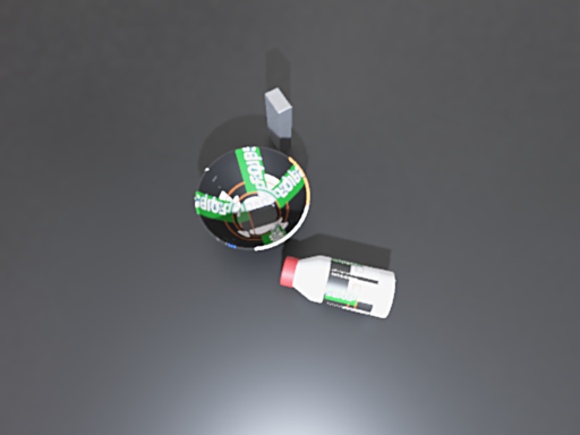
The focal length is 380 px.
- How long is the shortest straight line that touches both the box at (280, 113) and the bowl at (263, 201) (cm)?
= 3.1
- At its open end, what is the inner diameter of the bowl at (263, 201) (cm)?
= 11.5
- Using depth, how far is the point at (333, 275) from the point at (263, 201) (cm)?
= 13.3
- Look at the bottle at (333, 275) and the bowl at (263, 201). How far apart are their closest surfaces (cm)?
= 2.0
